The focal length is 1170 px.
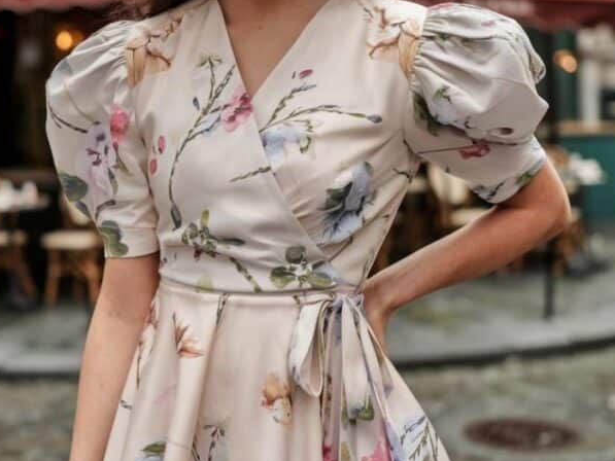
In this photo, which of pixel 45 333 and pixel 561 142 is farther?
pixel 561 142

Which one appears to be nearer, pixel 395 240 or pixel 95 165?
pixel 95 165

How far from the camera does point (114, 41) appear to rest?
1.86 meters

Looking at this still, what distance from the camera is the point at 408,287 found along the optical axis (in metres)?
1.81

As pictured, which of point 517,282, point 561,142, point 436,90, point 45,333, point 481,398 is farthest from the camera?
point 561,142

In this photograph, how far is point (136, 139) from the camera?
1799 mm

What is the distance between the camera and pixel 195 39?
1.81 metres

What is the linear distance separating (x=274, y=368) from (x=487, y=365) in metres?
7.05

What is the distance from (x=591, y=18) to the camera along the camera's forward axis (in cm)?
1214

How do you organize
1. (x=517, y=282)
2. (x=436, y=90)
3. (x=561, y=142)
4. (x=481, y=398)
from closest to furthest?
(x=436, y=90) → (x=481, y=398) → (x=517, y=282) → (x=561, y=142)

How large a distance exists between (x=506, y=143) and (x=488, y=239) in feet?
0.52

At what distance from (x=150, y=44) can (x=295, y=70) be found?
0.90ft

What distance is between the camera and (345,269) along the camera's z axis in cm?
171

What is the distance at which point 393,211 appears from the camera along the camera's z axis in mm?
1762

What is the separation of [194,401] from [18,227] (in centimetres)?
1046

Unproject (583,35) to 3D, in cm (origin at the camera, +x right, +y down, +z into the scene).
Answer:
(495, -350, 2114)

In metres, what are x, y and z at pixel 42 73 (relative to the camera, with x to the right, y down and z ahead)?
(-2.83, -1.68, 12.49)

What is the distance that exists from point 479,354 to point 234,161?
23.3 ft

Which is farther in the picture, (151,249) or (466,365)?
(466,365)

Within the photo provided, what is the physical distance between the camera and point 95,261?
35.6ft

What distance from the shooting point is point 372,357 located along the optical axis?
5.67ft

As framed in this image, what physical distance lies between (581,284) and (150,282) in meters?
10.0

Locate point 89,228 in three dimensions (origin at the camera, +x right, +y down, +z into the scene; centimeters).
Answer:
(-207, -1, 1106)
